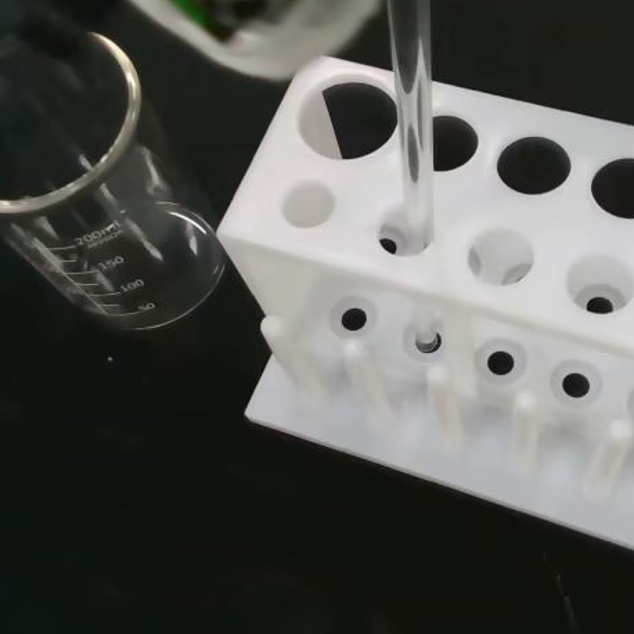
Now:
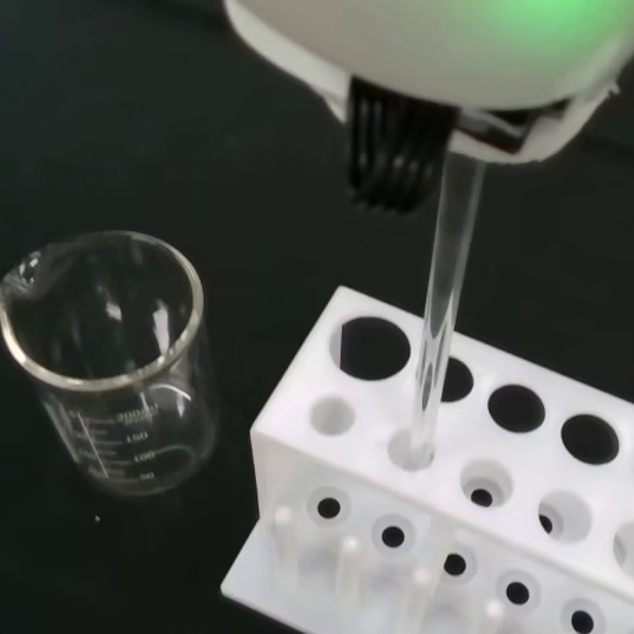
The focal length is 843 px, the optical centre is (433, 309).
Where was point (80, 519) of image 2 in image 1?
[91, 362]
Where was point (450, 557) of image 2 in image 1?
[494, 355]
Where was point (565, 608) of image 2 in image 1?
[632, 394]
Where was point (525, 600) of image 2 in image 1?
[585, 390]
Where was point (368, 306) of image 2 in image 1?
[344, 71]
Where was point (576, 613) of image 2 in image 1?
out of view
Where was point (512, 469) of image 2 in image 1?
[532, 238]
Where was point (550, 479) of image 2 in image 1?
[580, 243]
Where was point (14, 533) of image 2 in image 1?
[25, 384]
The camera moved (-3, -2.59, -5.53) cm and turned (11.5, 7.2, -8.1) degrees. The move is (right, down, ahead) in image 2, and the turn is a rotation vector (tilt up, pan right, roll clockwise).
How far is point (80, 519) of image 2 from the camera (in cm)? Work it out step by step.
Match in image 1: (91, 362)
Lens distortion: small
Without the rotation = (91, 362) rotated by (-11.5, -7.2, 8.1) degrees = (-69, 483)
Parallax in x = -69 - 80 = -149 px
Pixels from centre = -69 - 433 = -502 px
Depth = (focal length * move right - pixels from centre * move ahead) / parallax = (843 * (-3) - (-502) * (-5.53)) / (-149) = (-2529 - 2776.06) / (-149) = -5305.06 / (-149) = 35.6 cm
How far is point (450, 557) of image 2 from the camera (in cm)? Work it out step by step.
Match in image 1: (494, 355)
Lens distortion: small
Without the rotation = (494, 355) rotated by (-11.5, -7.2, 8.1) degrees = (369, 529)
Parallax in x = 369 - 450 = -81 px
Pixels from centre = 369 - 433 = -64 px
Depth = (focal length * move right - pixels from centre * move ahead) / parallax = (843 * (-3) - (-64) * (-5.53)) / (-81) = (-2529 - 353.92) / (-81) = -2882.92 / (-81) = 35.6 cm
